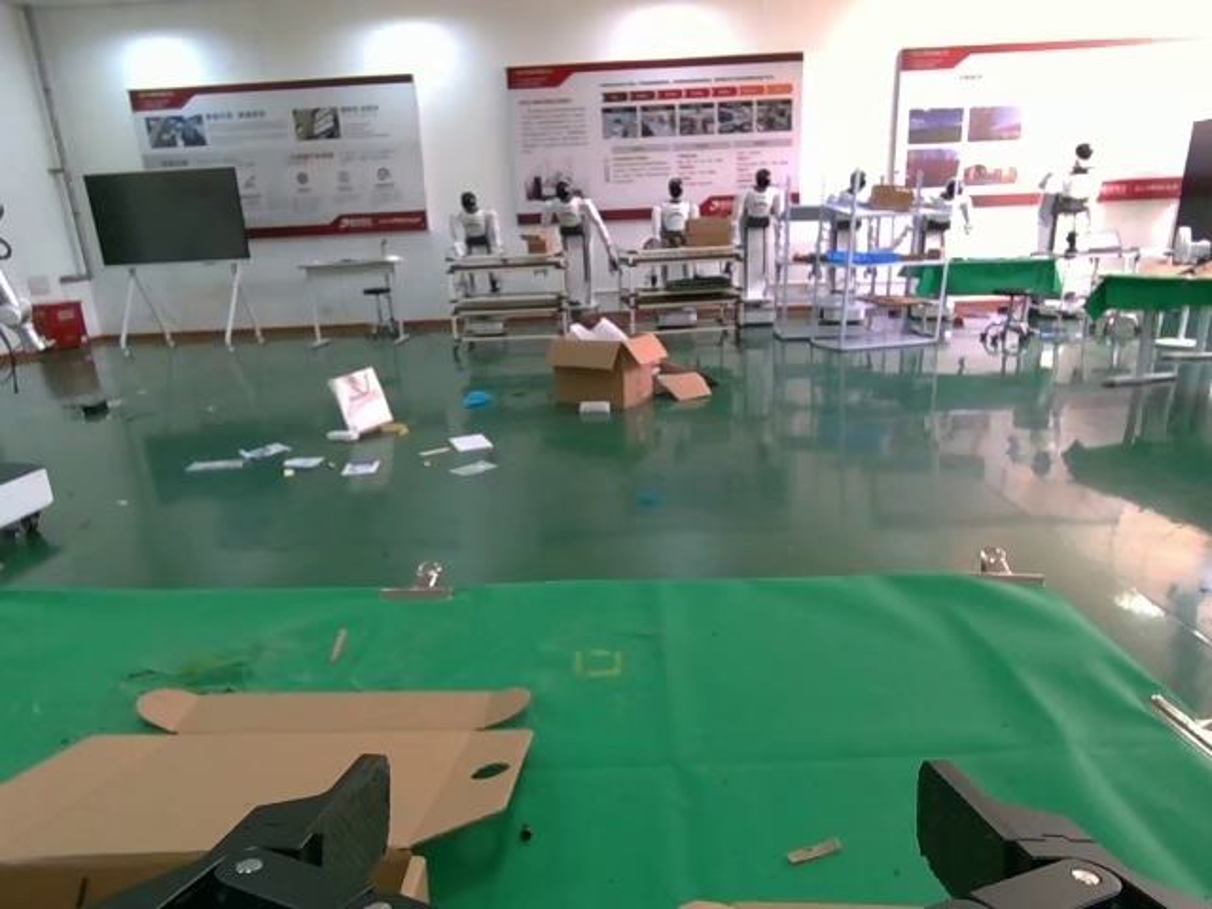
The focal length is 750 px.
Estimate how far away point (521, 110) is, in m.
6.606
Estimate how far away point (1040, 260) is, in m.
5.733
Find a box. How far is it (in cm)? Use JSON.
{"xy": [595, 370], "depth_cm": 423.7}
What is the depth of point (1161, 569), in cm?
259.1
